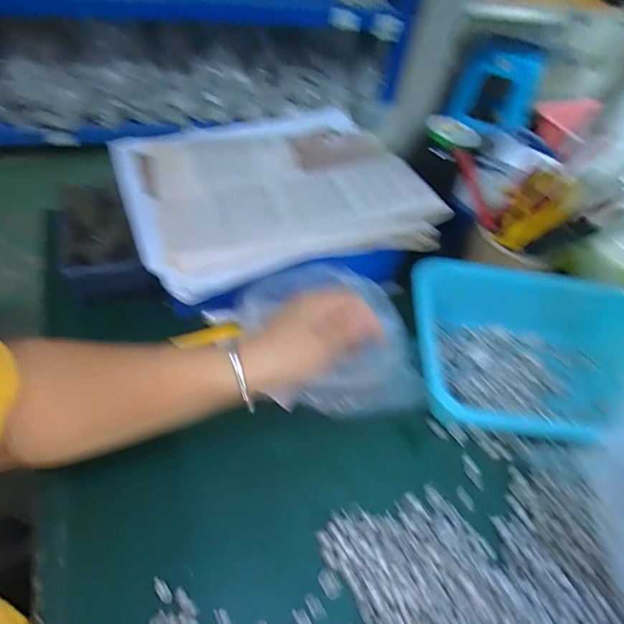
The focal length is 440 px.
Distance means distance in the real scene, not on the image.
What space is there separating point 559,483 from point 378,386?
0.638 ft

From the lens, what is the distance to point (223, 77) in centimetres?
213.4

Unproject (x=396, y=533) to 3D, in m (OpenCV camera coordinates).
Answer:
(0.071, 0.186, 0.369)

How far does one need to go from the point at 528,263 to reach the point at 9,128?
97.04 inches

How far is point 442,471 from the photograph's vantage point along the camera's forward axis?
422mm

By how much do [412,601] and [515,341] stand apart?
310 millimetres

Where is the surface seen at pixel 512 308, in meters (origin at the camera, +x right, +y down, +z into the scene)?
(0.238, -0.005, 0.521)

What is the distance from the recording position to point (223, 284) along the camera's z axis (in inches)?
15.76

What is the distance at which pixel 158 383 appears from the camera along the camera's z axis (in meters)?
0.33

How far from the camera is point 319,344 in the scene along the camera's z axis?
335 millimetres

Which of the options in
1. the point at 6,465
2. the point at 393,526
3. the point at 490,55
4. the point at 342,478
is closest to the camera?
the point at 6,465

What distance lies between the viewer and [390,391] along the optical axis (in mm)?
449

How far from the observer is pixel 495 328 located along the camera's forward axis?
526mm

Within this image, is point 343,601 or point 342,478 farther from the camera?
point 342,478

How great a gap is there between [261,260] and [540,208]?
308mm

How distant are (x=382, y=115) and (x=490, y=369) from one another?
1.60 meters

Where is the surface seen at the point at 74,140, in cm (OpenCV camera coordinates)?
(-115.7, -83.6, 213.3)

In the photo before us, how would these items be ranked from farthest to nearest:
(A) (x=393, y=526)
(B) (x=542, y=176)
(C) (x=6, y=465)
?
(B) (x=542, y=176)
(A) (x=393, y=526)
(C) (x=6, y=465)

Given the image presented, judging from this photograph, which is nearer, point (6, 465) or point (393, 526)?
point (6, 465)

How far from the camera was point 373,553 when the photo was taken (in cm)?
35.4

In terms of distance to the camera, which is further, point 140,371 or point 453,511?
point 453,511

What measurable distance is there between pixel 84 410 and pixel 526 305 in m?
0.47

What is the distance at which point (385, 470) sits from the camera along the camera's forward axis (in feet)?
1.40
